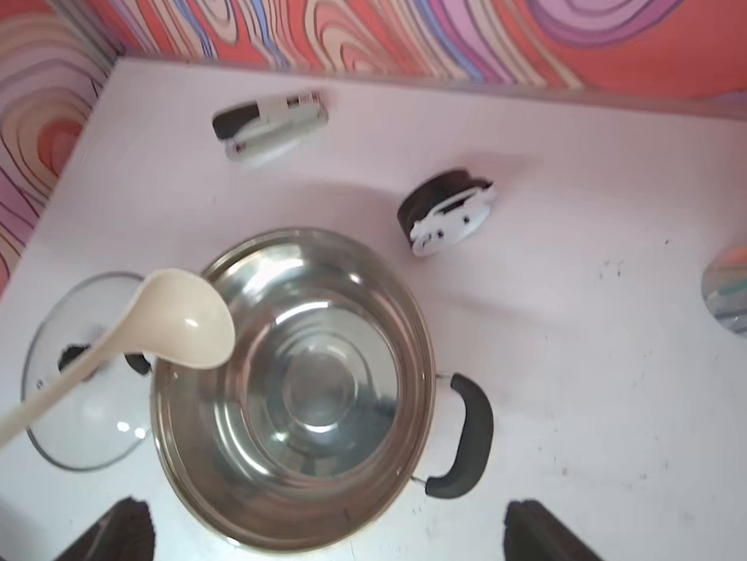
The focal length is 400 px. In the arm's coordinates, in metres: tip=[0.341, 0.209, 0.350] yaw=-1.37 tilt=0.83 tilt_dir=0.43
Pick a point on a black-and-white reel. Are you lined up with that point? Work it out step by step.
Black-and-white reel: at (443, 210)
Going straight down, the gripper lands at: (406, 472)
Offset right in the picture ≈ 0.043 m
Offset up in the picture ≈ 0.214 m
Picture right, in the arm's axes = (cos(yaw), sin(yaw)) = (cos(-1.37), sin(-1.37)) = (0.199, -0.980)
Picture up, in the arm's axes = (-sin(yaw), cos(yaw)) = (0.980, 0.199)
Move = offset right · picture right + offset up · picture up = 0.043 · (0.199, -0.980) + 0.214 · (0.980, 0.199) = (0.218, 0.000) m
Goal = tip + move = (0.341, 0.209) + (0.218, 0.000) = (0.559, 0.209) m
Distance to move = √(0.218² + 0.000²) = 0.218 m
Lined up (within 0.02 m)? 0.218 ≥ 0.02, so no
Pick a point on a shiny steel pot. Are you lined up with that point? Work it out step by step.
Shiny steel pot: at (293, 433)
Going straight down, the gripper lands at: (406, 472)
Offset right in the picture ≈ -0.136 m
Offset up in the picture ≈ 0.030 m
Picture right, in the arm's axes = (cos(yaw), sin(yaw)) = (cos(-1.37), sin(-1.37)) = (0.199, -0.980)
Picture up, in the arm's axes = (-sin(yaw), cos(yaw)) = (0.980, 0.199)
Move = offset right · picture right + offset up · picture up = -0.136 · (0.199, -0.980) + 0.030 · (0.980, 0.199) = (0.002, 0.139) m
Goal = tip + move = (0.341, 0.209) + (0.002, 0.139) = (0.343, 0.348) m
Distance to move = √(0.002² + 0.139²) = 0.139 m
Lined up (within 0.02 m)? 0.139 ≥ 0.02, so no
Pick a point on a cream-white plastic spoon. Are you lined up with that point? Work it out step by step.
Cream-white plastic spoon: at (174, 323)
Going straight down, the gripper lands at: (406, 472)
Offset right in the picture ≈ -0.173 m
Offset up in the picture ≈ 0.102 m
Picture right, in the arm's axes = (cos(yaw), sin(yaw)) = (cos(-1.37), sin(-1.37)) = (0.199, -0.980)
Picture up, in the arm's axes = (-sin(yaw), cos(yaw)) = (0.980, 0.199)
Move = offset right · picture right + offset up · picture up = -0.173 · (0.199, -0.980) + 0.102 · (0.980, 0.199) = (0.066, 0.190) m
Goal = tip + move = (0.341, 0.209) + (0.066, 0.190) = (0.407, 0.399) m
Distance to move = √(0.066² + 0.190²) = 0.201 m
Lined up (within 0.02 m)? 0.201 ≥ 0.02, so no
